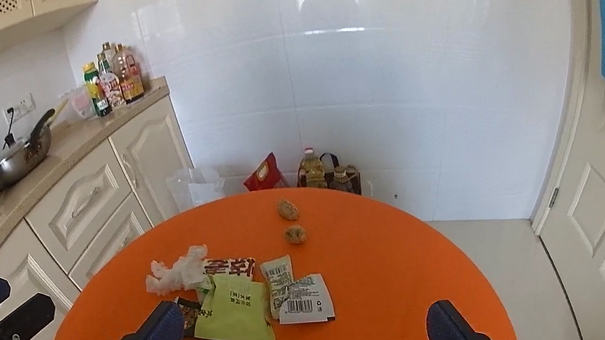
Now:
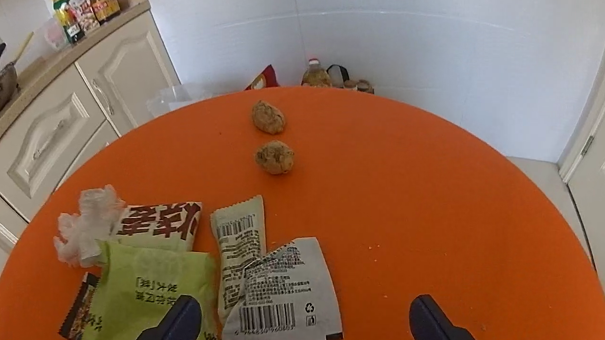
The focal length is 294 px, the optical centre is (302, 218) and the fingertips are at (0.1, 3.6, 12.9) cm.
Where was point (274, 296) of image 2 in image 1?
[303, 296]
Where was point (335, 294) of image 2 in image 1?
[330, 300]
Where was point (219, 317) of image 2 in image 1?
[271, 313]
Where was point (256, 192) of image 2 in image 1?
[285, 253]
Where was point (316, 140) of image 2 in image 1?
[318, 224]
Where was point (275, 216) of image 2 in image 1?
[298, 265]
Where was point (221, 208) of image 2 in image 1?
[266, 261]
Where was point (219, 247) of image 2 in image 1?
[268, 280]
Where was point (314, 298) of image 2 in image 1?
[321, 299]
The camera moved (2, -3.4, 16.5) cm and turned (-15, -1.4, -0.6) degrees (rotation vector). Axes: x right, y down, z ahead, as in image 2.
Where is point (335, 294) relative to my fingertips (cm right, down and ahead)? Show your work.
Same point in image 1: (330, 300)
Lens distortion: small
Without the rotation = (330, 300) rotated by (15, 1.4, 0.6) degrees = (336, 221)
Disparity in y = 221 - 294 = -73 px
Pixels from centre = 221 - 218 = 3 px
Depth = (focal length * move down - pixels from centre * move ahead) / disparity = (294 * (-3.4) - 3 * 16.5) / (-73) = (-999.6 - 49.5) / (-73) = -1049.1 / (-73) = 14.4 cm
Right of the camera = (x - centre x) * depth / focal length = (335 - 302) * 14.4 / 294 = 1.6 cm
Down from the camera = (y - centre y) * depth / focal length = (294 - 218) * 14.4 / 294 = 3.7 cm
From the fingertips = (right, down, depth) - fingertips = (1.6, 3.7, 14.4) - (0.1, 3.6, 12.9) = (1.5, 0.1, 1.5) cm
Would closing now pinch that exact spot? maybe
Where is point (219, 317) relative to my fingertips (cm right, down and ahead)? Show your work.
Same point in image 1: (271, 313)
Lens distortion: small
Without the rotation = (271, 313) rotated by (15, 1.4, 0.6) degrees = (279, 233)
Disparity in y = 233 - 317 = -84 px
Pixels from centre = 233 - 218 = 15 px
Depth = (focal length * move down - pixels from centre * move ahead) / disparity = (294 * (-3.4) - 15 * 16.5) / (-84) = (-999.6 - 247.5) / (-84) = -1247.1 / (-84) = 14.8 cm
Right of the camera ≈ -4.5 cm
Down from the camera ≈ 5.4 cm
From the fingertips = (right, down, depth) - fingertips = (-4.5, 5.4, 14.8) - (0.1, 3.6, 12.9) = (-4.6, 1.8, 1.9) cm
Would closing now pinch that exact spot? no
